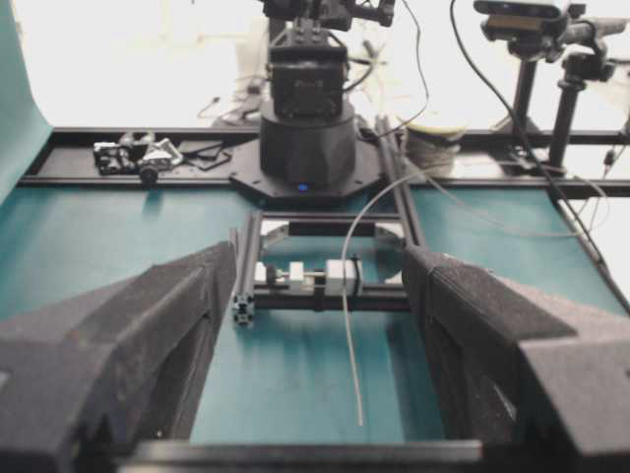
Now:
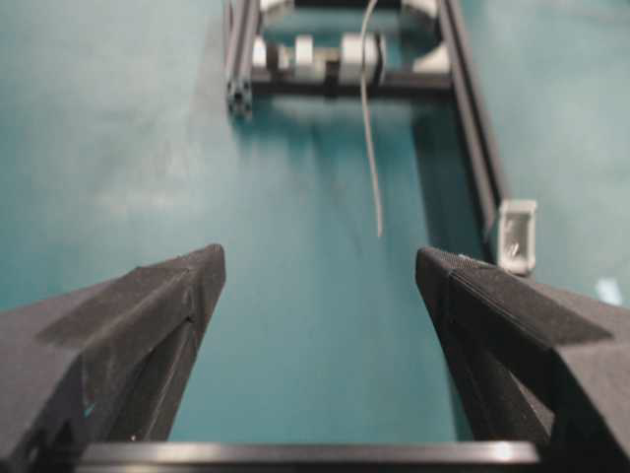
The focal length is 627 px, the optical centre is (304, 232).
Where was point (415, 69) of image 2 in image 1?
[388, 281]
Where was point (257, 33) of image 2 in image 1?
[258, 257]
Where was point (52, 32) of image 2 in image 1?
[88, 256]
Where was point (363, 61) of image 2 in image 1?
[344, 276]
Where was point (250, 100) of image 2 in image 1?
[252, 310]
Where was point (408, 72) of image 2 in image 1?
[382, 284]
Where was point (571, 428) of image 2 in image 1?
on the gripper
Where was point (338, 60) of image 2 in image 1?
[324, 276]
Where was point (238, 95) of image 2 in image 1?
[242, 305]
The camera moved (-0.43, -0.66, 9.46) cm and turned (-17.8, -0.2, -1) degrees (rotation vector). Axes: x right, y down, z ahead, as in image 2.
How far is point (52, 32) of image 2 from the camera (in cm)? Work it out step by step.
Match in image 1: (88, 256)
Lens distortion: small
Without the rotation = (88, 256) rotated by (17.8, 0.2, 1) degrees = (84, 53)
Parallax in x = 84 - 52 = 32 px
Pixels from centre = 84 - 304 = -220 px
Depth = (focal length · move right - pixels from centre · move ahead) / parallax = (627 · (-0.43) - (-220) · 9.46) / 32 = (-269.61 - (-2081.2)) / 32 = 1811.59 / 32 = 56.6 cm
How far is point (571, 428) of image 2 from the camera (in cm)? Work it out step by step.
Match in image 1: it moves with the camera, so can't triangulate
Estimated depth ≈ 8.8 cm
